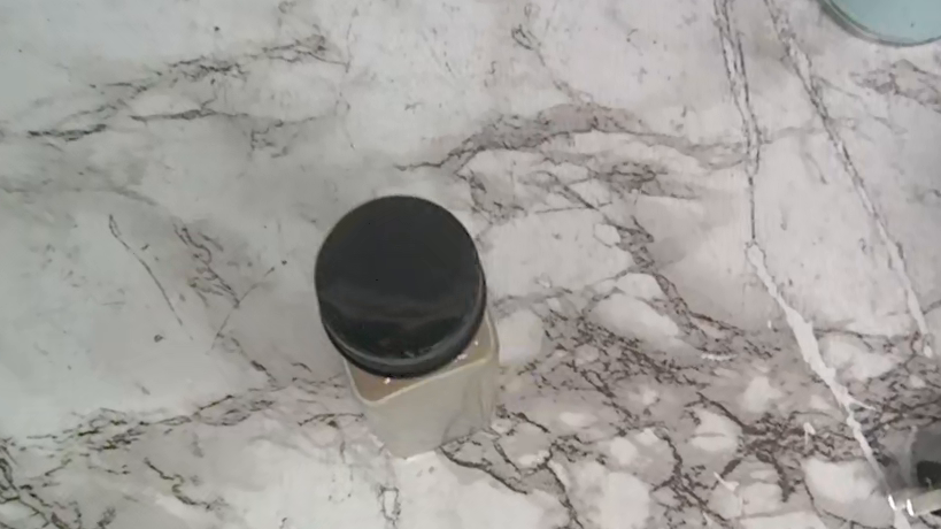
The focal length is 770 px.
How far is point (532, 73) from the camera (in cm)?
33.0
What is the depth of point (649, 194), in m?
0.317
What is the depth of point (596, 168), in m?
0.319
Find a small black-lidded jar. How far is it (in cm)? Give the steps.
Location: (401, 292)
Opposite edges: (339, 352), (487, 288)
Apparent size = √((487 - 339)² + (352 - 288)²) = 161 px
Actual size ≈ 3.9 cm
Distance = focal length × actual size / apparent size = 770 × 3.9 / 161 = 18.7 cm
